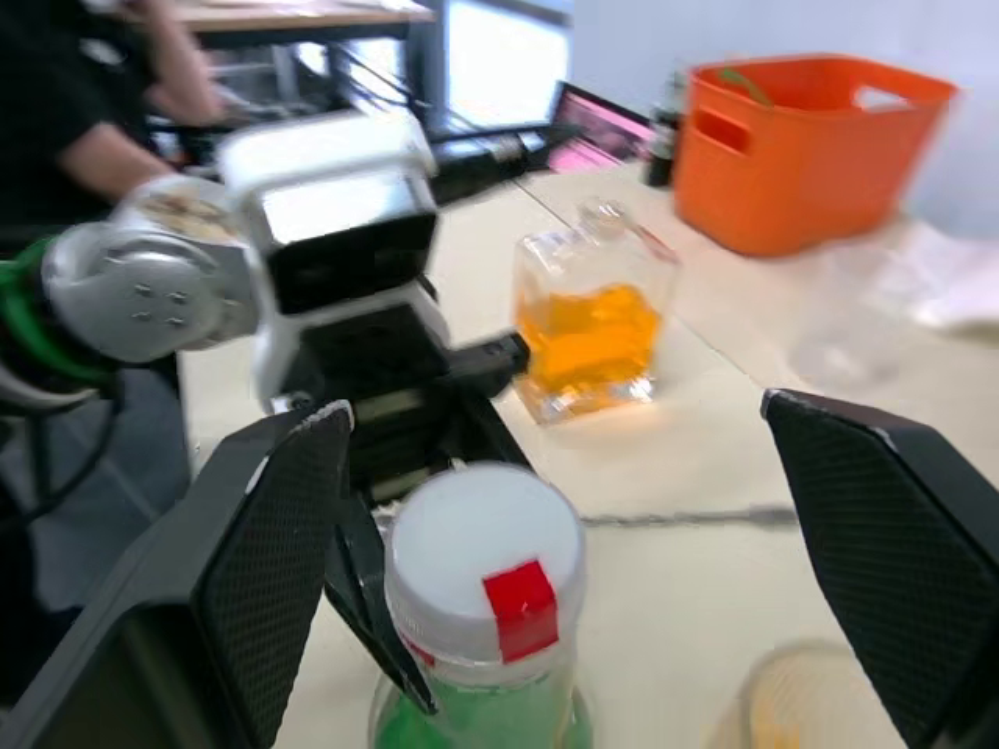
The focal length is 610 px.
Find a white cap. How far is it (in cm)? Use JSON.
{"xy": [487, 546], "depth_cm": 9.8}
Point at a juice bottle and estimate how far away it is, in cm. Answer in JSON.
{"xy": [595, 281], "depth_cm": 37.9}
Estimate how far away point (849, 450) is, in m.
0.078
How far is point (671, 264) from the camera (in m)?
0.387
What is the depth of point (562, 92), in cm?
113.0
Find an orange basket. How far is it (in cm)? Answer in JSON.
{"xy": [757, 170], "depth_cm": 55.9}
